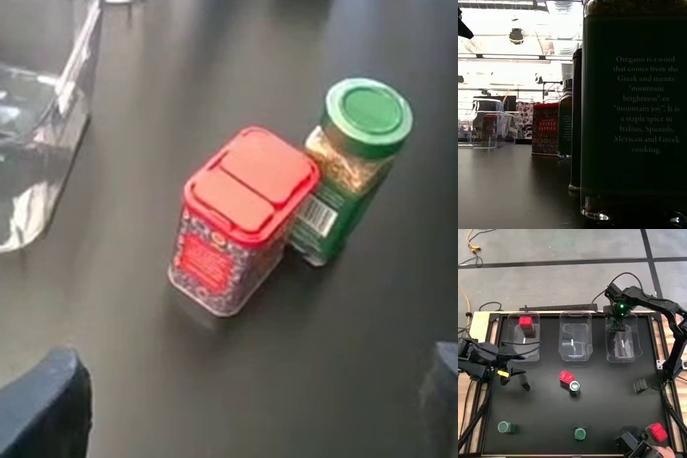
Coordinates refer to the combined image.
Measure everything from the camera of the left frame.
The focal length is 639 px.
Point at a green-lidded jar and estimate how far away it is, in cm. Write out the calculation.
Location: (351, 165)
Edges: (309, 154), (376, 188)
Apparent size = √((376 - 309)² + (188 - 154)²) = 75 px
Actual size ≈ 3.8 cm
Depth = focal length × actual size / apparent size = 639 × 3.8 / 75 = 32.4 cm
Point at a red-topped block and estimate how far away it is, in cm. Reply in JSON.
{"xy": [239, 215], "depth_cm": 29.3}
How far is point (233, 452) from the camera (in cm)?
32.4
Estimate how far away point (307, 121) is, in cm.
45.3
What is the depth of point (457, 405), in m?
0.093
